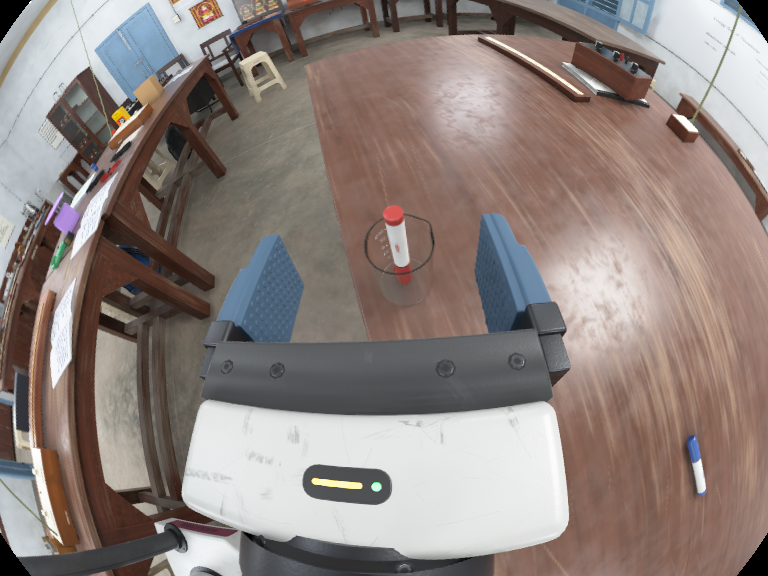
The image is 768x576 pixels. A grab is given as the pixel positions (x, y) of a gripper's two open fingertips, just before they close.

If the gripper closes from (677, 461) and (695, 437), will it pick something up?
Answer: No

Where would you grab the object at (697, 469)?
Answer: [[683, 472], [701, 449]]

